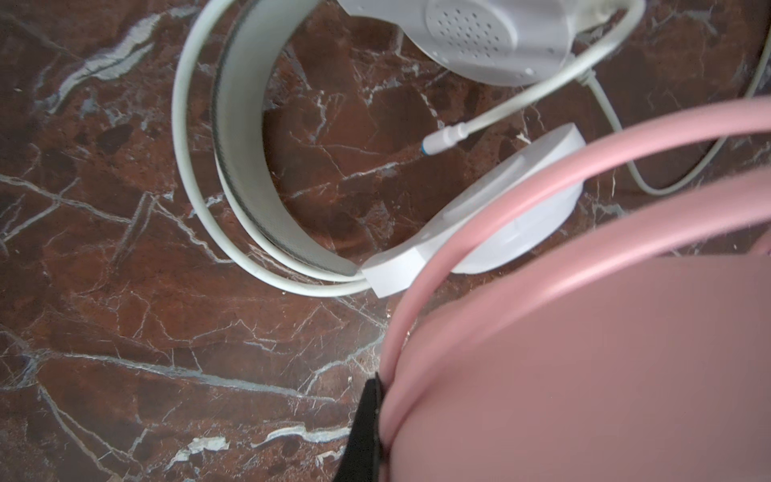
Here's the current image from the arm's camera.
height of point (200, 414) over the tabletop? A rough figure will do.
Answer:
It's 0 inches up.
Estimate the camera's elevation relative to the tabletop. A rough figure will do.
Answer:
It's 8 inches up.
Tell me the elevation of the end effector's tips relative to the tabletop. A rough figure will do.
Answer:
The drop is 5 inches.
